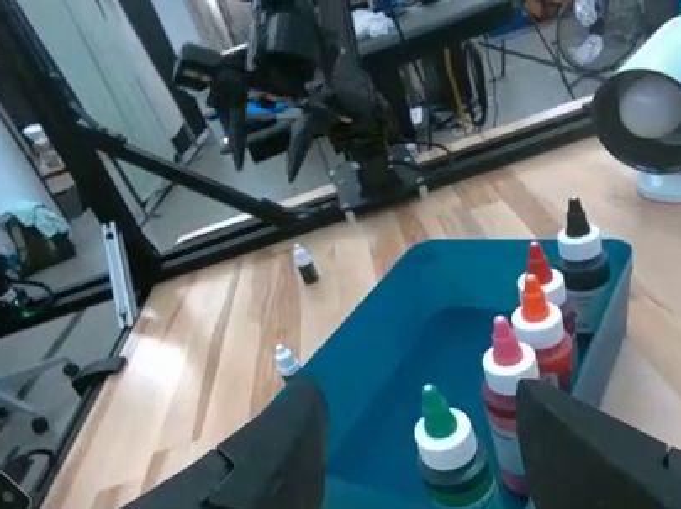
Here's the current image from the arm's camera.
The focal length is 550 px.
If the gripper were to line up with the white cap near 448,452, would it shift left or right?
right
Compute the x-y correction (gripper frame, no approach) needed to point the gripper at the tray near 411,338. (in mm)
right: 24 millimeters, down: 142 millimeters
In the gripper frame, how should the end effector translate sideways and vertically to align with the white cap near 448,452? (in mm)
right: 24 millimeters, down: 95 millimeters
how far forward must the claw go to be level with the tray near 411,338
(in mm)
349 millimeters
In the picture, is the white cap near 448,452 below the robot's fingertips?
yes
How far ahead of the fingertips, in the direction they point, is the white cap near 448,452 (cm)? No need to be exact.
11 centimeters
